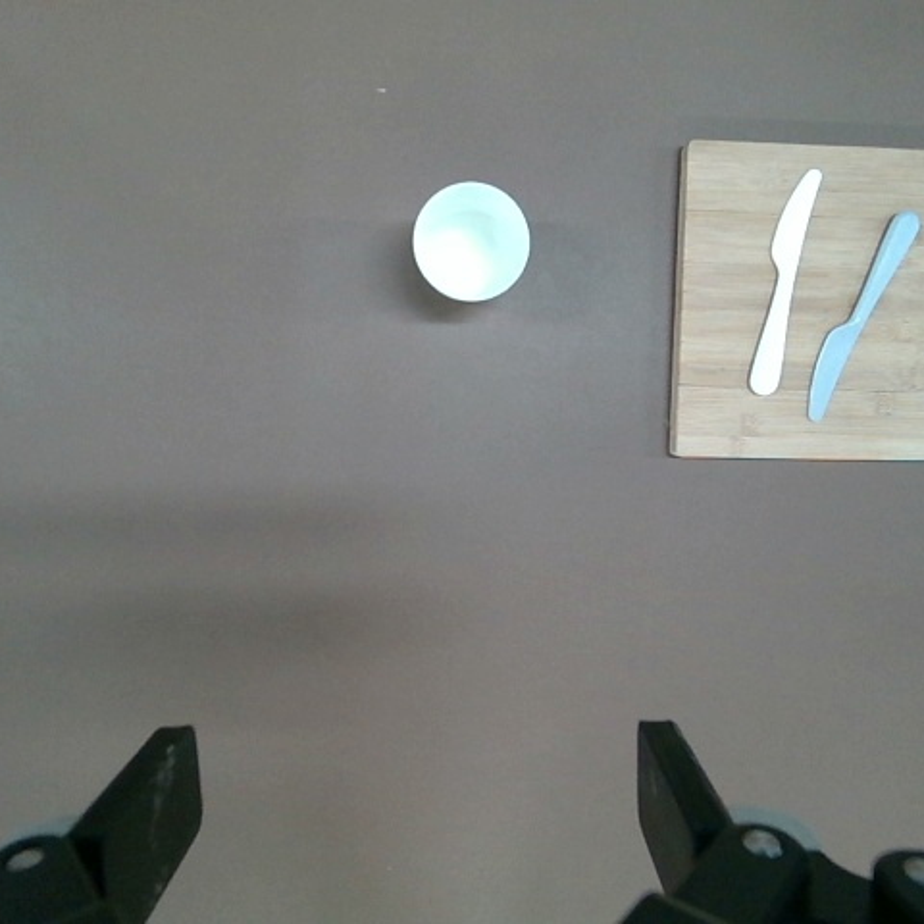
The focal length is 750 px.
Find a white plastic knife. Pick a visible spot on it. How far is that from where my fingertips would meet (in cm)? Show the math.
Where the fingertips would meet: at (417, 736), depth ~ 16.4 cm
White plastic knife: at (794, 222), depth ~ 55.4 cm
Forward = object depth - fingertip depth = 55.4 - 16.4 = 39.0 cm
Right of the fingertips ~ 25.6 cm
Down from the fingertips ~ -24.1 cm
Distance = sqrt(forward**2 + right**2 + down**2) = sqrt(39.0**2 + 25.6**2 + (-24.1)**2) = 52.5 cm
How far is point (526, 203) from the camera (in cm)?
55.9
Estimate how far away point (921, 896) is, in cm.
9.1
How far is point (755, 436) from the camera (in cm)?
57.3
